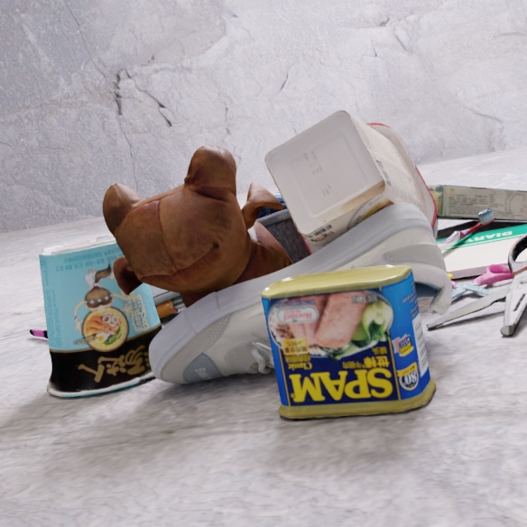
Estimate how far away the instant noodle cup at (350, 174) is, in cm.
67.4
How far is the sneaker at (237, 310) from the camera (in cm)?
62.9
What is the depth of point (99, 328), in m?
0.656
